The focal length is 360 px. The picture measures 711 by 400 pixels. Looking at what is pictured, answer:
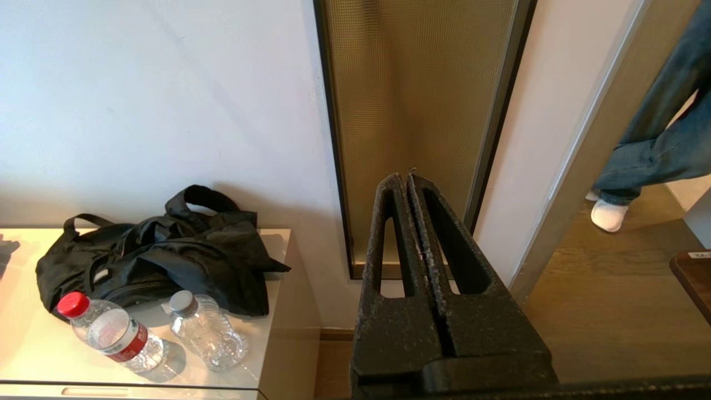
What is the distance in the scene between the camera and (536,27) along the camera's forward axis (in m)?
0.360

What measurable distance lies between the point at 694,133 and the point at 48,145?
1.638m

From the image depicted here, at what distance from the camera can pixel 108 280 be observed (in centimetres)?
67.5

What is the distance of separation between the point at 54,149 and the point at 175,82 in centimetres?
37.4

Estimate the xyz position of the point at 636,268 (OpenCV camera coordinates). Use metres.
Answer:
(1.103, 0.265, 1.403)

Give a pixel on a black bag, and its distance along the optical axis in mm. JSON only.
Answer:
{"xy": [161, 250], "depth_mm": 581}

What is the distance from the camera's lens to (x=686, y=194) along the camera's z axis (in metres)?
1.593

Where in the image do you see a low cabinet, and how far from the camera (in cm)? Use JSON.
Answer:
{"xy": [275, 311], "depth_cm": 70.6}

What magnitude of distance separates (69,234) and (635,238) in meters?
1.942

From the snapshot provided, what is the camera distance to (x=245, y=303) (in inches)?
25.52

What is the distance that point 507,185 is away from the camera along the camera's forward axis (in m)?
0.539

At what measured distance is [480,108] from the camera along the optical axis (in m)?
0.497

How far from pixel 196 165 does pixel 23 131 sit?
1.134 feet

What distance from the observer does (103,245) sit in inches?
29.25

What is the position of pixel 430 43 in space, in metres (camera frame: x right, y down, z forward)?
(0.089, -0.195, 0.439)

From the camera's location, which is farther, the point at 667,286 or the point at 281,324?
the point at 667,286

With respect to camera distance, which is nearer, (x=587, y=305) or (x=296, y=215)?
(x=296, y=215)

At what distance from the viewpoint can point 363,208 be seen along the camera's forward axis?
0.722 meters
